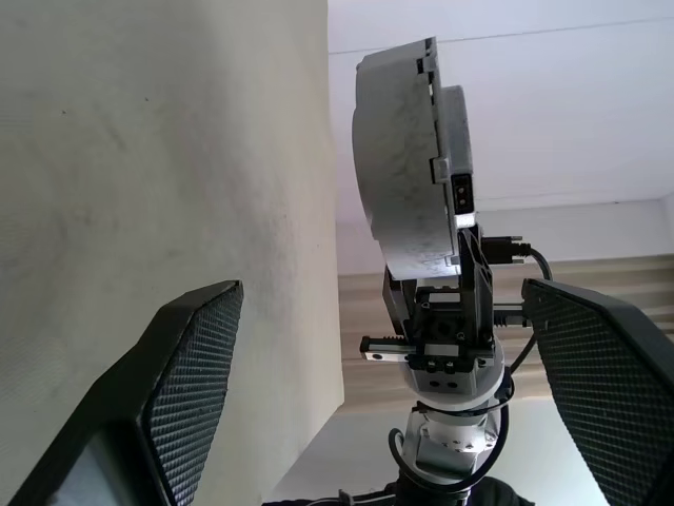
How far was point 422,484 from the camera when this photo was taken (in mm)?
331

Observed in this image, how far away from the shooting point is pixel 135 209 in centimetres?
14.3

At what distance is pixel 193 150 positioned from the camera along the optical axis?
189 mm

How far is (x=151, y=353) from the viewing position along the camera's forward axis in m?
0.07

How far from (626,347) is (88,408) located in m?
0.08

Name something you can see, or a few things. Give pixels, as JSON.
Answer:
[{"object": "case", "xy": [395, 179]}]

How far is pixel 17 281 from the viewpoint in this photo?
9.5 centimetres

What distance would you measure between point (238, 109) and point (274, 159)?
6.9 centimetres

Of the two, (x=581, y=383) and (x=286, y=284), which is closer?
(x=581, y=383)

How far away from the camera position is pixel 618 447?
70 mm

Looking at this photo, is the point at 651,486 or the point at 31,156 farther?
the point at 31,156

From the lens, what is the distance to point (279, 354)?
0.30 m

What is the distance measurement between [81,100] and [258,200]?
0.511 feet

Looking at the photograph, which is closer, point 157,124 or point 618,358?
point 618,358

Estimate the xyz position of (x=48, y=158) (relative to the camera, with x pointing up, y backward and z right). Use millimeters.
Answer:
(25, -107, -76)

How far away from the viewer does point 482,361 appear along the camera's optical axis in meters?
0.24

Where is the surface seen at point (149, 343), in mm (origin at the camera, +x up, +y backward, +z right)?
(-15, -68, -31)

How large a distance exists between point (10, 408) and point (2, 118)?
6.6 centimetres
